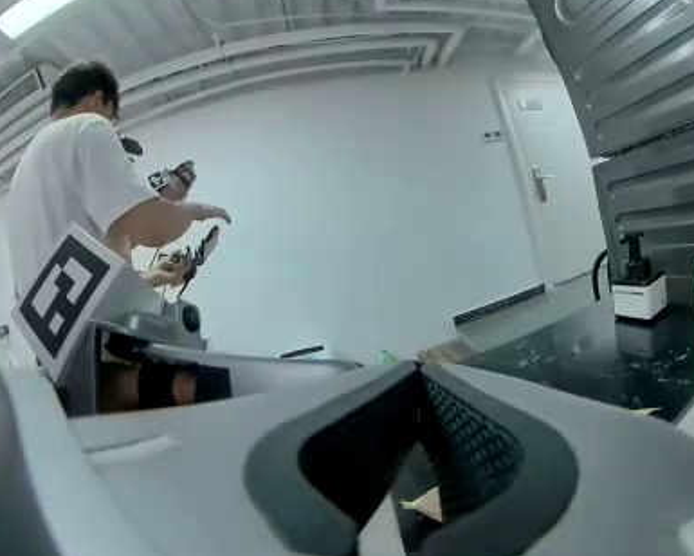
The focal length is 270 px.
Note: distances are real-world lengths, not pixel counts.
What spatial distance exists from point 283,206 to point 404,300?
1.119m

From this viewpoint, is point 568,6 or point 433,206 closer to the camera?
point 568,6

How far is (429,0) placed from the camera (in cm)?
118.9

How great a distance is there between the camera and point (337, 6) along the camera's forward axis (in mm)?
1444

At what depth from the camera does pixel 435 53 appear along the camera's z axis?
5.590 feet

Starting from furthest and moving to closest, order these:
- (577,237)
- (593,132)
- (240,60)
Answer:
(577,237)
(240,60)
(593,132)

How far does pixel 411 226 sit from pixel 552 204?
133.3 cm

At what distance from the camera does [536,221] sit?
189.8 cm

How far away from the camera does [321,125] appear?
1.920 m

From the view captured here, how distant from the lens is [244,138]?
1.958 metres

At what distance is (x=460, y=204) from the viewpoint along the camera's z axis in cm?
192.4

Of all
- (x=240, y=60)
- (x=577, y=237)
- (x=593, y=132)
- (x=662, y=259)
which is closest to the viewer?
(x=662, y=259)

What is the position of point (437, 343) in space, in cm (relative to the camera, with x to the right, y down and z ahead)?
(66.9, 52.4, 202.7)

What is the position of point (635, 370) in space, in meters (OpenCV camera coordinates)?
(0.304, 0.124, 0.195)

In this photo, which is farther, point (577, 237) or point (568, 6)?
point (577, 237)

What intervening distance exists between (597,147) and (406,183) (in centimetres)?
152.0

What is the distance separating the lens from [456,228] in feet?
6.373

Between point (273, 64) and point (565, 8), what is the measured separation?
6.435ft

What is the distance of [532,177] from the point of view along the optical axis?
6.119ft

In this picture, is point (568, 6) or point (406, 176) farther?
point (406, 176)

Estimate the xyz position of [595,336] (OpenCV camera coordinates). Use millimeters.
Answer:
(347, 103, 291)

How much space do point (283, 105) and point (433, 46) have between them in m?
1.272

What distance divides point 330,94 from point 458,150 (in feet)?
3.710
